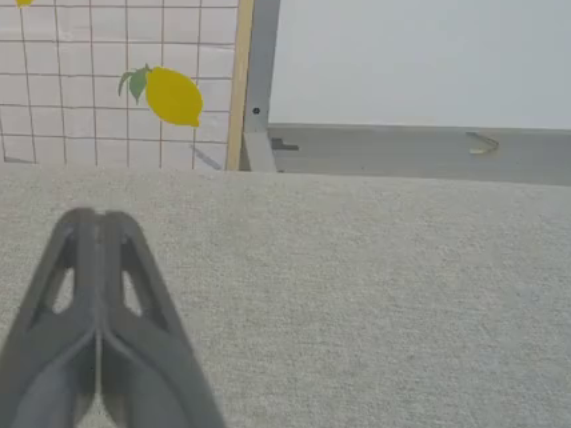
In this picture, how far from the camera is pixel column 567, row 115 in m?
1.26 meters
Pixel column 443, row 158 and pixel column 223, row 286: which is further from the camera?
pixel column 443, row 158
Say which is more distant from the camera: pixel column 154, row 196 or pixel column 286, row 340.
pixel column 154, row 196
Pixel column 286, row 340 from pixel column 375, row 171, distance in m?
0.99 meters
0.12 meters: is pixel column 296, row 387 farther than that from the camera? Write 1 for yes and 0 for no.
1
